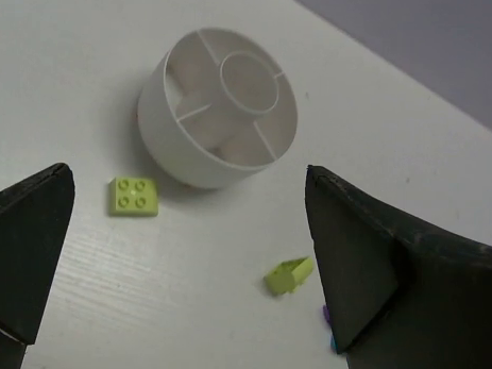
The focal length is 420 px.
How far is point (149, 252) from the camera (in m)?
0.393
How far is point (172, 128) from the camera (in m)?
0.358
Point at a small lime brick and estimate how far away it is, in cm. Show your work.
Pixel: (133, 195)
Edges: (111, 197), (156, 197)
Span in pixels = 156 − 111 = 45 px
True span ≈ 4.4 cm
Depth = focal length × true span ÷ span in pixels = 420 × 4.4 ÷ 45 = 41.1 cm
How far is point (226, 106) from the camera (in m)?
0.364
